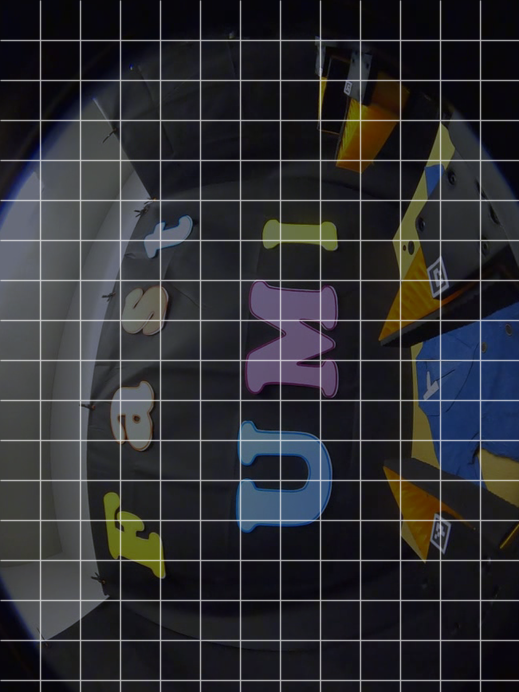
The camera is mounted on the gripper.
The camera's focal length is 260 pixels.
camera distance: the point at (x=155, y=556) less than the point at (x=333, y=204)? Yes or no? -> Yes.
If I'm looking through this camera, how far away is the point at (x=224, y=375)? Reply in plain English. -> That's 0.757 m.
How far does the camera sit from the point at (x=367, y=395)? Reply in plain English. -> It's about 0.691 m away.
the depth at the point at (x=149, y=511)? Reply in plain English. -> Looks like 0.654 m.
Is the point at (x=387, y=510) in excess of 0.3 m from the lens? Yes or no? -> Yes.
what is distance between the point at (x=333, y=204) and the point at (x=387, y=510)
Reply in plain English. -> ~1.137 m
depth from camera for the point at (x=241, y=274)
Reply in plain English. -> Roughly 0.834 m.
